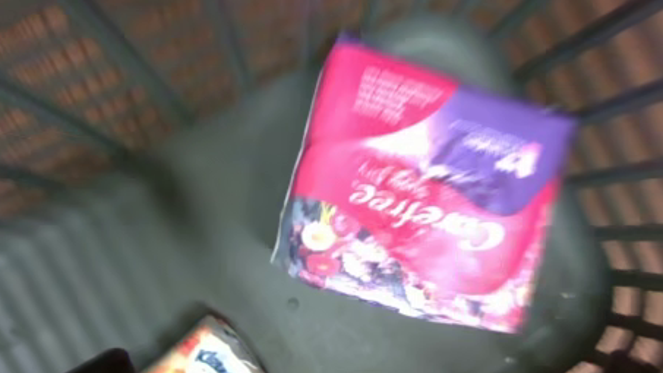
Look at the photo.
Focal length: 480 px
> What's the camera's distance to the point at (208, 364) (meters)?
around 0.246 meters
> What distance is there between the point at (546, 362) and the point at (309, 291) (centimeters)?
around 15.3 centimeters
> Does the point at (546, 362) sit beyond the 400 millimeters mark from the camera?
no
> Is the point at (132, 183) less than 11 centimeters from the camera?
no
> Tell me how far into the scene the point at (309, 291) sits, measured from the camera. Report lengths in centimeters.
around 27.9 centimeters
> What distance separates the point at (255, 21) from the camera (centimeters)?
around 19.7 centimeters
